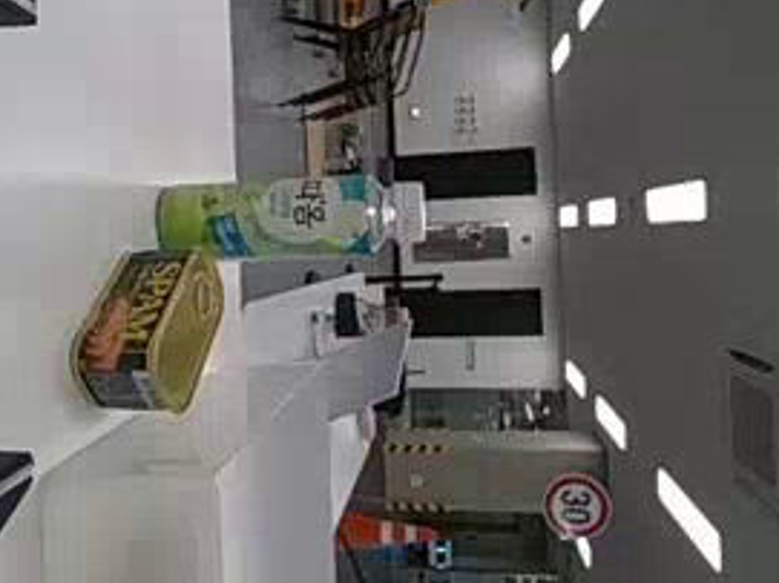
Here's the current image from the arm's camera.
**Question:** Would you say the can at (148,334) is wider than 0.03 metres?
(A) Yes
(B) No
**Answer:** A

**Question:** How far does the camera sit from the can at (148,334)?
(A) 0.062 metres
(B) 0.108 metres
(C) 0.187 metres
(D) 0.323 metres
**Answer:** D

